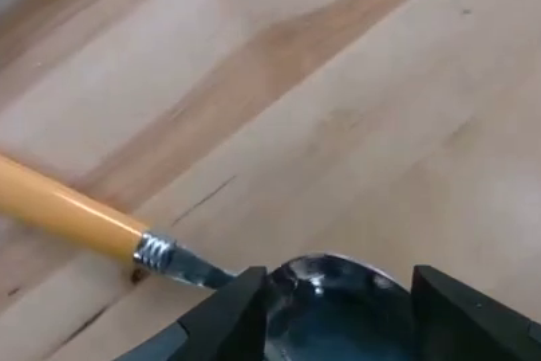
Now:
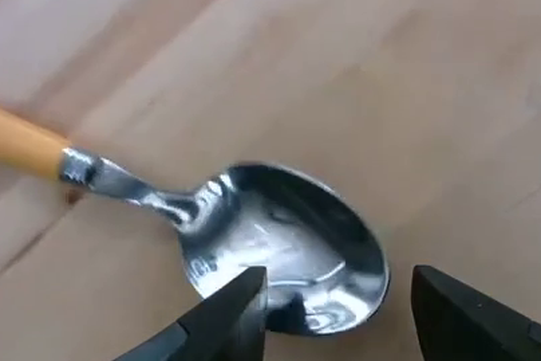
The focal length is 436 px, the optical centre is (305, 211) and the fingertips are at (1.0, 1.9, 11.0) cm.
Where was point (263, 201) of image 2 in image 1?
[329, 297]
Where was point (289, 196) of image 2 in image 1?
[353, 291]
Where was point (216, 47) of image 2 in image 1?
[283, 139]
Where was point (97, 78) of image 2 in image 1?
[162, 162]
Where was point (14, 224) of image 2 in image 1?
[71, 300]
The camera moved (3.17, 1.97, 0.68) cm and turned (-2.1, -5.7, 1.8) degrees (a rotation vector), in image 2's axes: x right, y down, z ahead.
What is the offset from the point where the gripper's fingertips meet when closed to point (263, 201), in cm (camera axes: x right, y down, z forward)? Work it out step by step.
Match in image 1: (329, 297)
Lens distortion: small
Without the rotation = (329, 297) rotated by (2.1, 5.7, -1.8) degrees = (375, 280)
Shift in x = 375 − 263 = 112 px
Pixels from centre = 375 − 305 = 70 px
Depth = (focal length × move right − pixels from centre × move ahead) ÷ shift = (436 × 3.17 − 70 × 0.68) ÷ 112 = (1382.12 − 47.6) ÷ 112 = 1334.52 ÷ 112 = 11.9 cm
Right of the camera = (x − centre x) × depth ÷ focal length = (263 − 305) × 11.9 ÷ 436 = -1.1 cm
Down from the camera = (y − centre y) × depth ÷ focal length = (201 − 211) × 11.9 ÷ 436 = -0.3 cm
Offset = (right, down, depth) − fingertips = (-1.1, -0.3, 11.9) − (1.0, 1.9, 11.0) = (-2.1, -2.2, 0.9) cm
If I closed now, would that point be between the fingertips? no
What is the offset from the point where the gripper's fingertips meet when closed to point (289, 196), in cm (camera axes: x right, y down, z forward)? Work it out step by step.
Match in image 1: (353, 291)
Lens distortion: small
Without the rotation = (353, 291) rotated by (2.1, 5.7, -1.8) degrees = (399, 273)
Shift in x = 399 − 289 = 110 px
Pixels from centre = 399 − 305 = 94 px
Depth = (focal length × move right − pixels from centre × move ahead) ÷ shift = (436 × 3.17 − 94 × 0.68) ÷ 110 = (1382.12 − 63.92) ÷ 110 = 1318.2 ÷ 110 = 12.0 cm
Right of the camera = (x − centre x) × depth ÷ focal length = (289 − 305) × 12.0 ÷ 436 = -0.4 cm
Down from the camera = (y − centre y) × depth ÷ focal length = (196 − 211) × 12.0 ÷ 436 = -0.4 cm
Offset = (right, down, depth) − fingertips = (-0.4, -0.4, 12.0) − (1.0, 1.9, 11.0) = (-1.4, -2.3, 1.0) cm
If I closed now, would that point be between the fingertips? no
